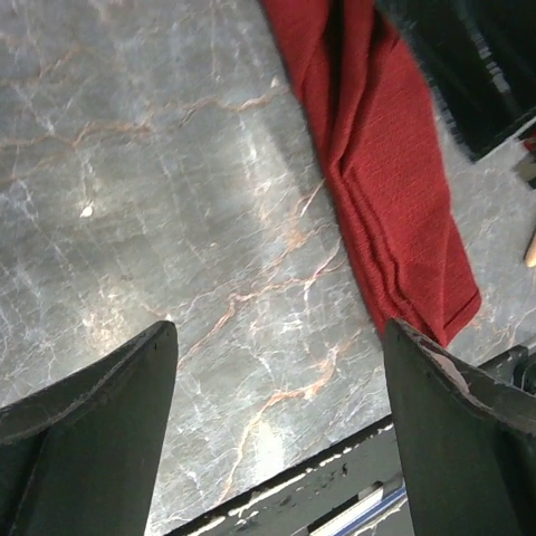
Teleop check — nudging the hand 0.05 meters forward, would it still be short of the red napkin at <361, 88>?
yes

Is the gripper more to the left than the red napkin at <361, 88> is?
yes

